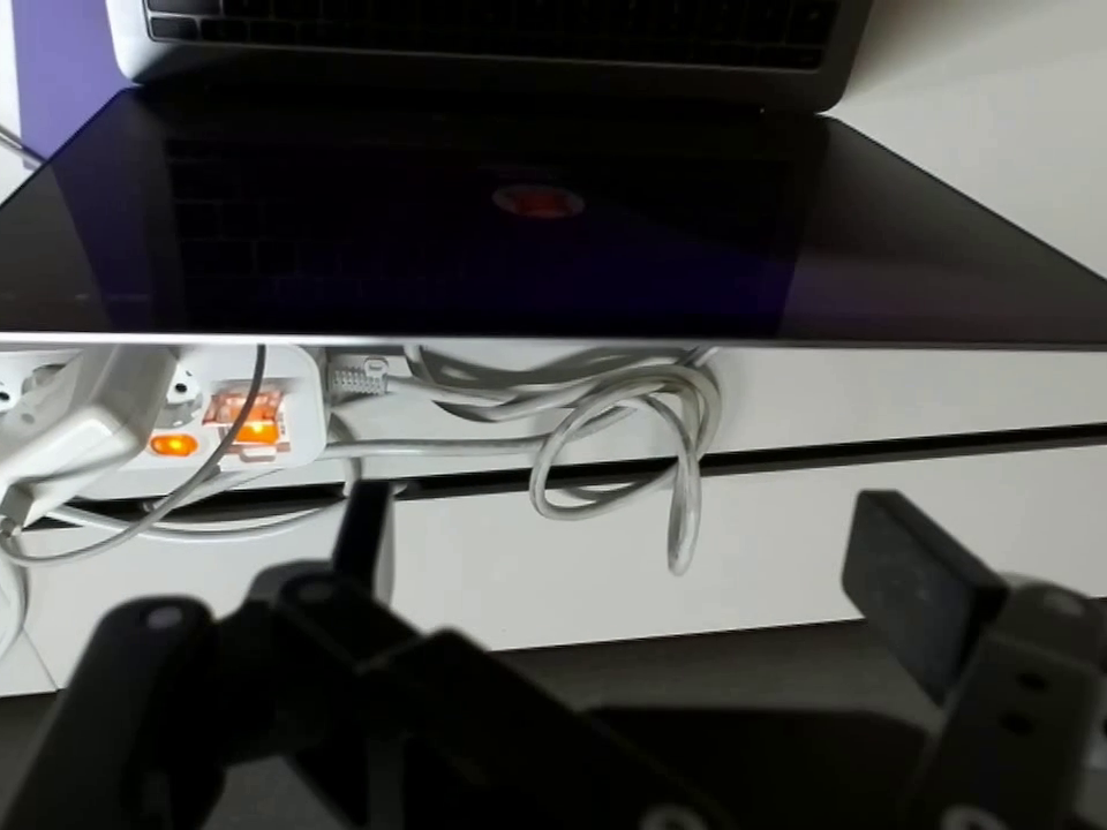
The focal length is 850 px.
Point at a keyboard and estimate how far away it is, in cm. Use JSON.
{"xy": [716, 36], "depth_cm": 34.7}
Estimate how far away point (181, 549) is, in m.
0.511
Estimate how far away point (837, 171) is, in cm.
30.1
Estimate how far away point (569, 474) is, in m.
0.505
